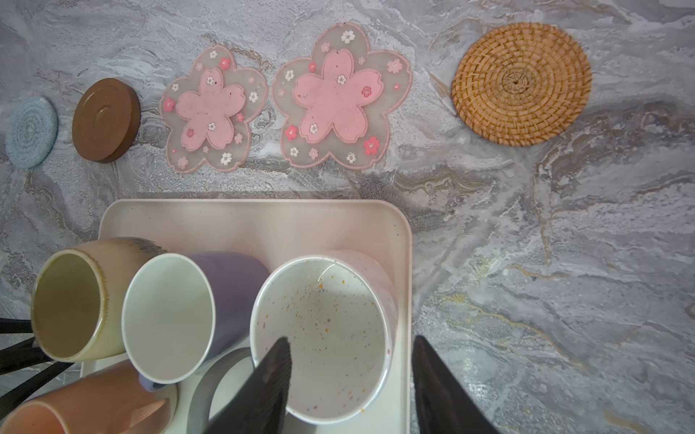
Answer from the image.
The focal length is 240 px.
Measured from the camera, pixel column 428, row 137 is 9.3 inches away.
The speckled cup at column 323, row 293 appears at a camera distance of 9.3 inches.
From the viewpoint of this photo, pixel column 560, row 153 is 8.2 inches away.
